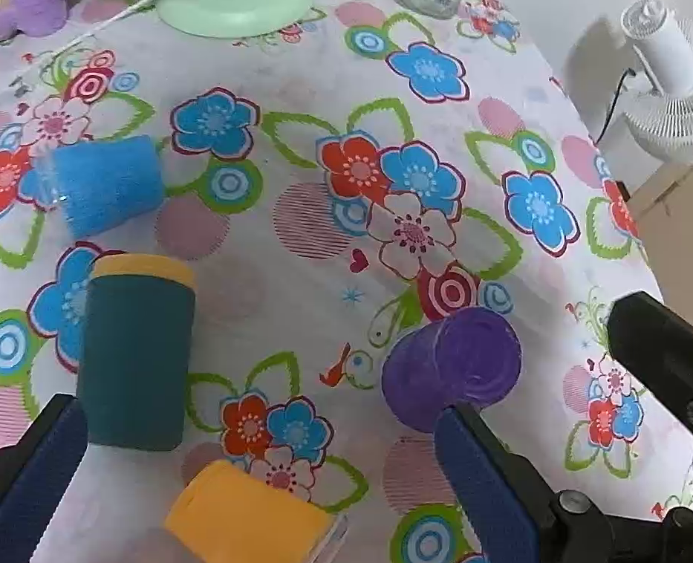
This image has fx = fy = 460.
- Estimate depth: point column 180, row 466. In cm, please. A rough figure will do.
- around 25cm
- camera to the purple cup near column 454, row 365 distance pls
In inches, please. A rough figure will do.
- around 9in
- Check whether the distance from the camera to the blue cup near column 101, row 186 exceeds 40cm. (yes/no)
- no
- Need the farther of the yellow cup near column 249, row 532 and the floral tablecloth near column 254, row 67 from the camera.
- the floral tablecloth
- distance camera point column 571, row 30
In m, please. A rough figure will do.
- around 0.69m
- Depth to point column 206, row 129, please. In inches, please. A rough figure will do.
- around 14in
